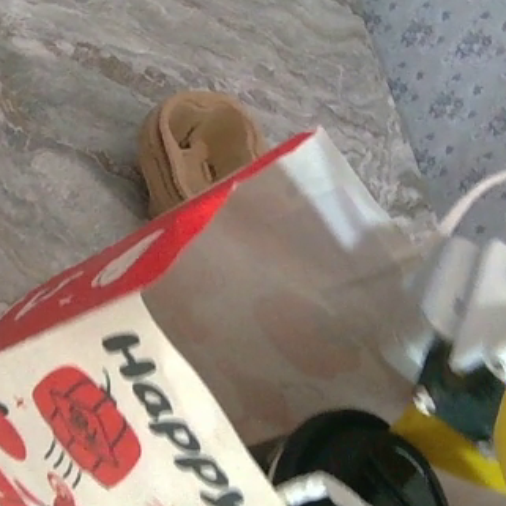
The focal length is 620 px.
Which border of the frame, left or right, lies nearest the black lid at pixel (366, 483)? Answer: right
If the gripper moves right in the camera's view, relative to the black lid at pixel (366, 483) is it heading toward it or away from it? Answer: toward it
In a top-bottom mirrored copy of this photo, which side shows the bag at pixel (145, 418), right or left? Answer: left
